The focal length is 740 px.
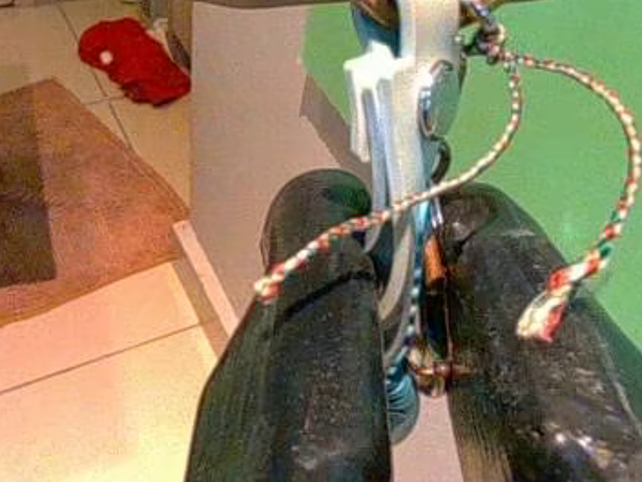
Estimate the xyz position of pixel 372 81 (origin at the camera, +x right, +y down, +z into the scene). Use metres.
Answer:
(0.005, -0.017, 0.077)

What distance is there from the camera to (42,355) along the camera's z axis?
3.191 feet

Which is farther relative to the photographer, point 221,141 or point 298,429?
point 221,141

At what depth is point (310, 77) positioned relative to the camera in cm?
62.5

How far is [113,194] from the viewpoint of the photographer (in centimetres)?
114.2

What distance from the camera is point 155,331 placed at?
3.307 feet

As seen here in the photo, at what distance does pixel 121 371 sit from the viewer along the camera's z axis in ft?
3.18

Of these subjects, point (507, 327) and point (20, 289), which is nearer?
point (507, 327)

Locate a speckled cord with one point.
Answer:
(635, 156)

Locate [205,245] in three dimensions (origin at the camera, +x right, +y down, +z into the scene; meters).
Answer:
(-0.155, 0.003, 0.993)

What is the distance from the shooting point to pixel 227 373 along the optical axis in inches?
2.74

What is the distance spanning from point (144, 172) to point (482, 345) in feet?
3.78

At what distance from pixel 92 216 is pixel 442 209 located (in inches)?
42.76

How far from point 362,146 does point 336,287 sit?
18 mm

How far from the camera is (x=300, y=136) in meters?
0.68

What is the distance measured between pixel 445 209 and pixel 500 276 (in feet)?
0.04

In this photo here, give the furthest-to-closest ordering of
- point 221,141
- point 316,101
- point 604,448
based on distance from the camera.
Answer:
point 221,141
point 316,101
point 604,448

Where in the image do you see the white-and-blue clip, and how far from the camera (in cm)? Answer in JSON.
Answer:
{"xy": [403, 92], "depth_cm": 7.6}

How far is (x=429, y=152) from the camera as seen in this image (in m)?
0.08
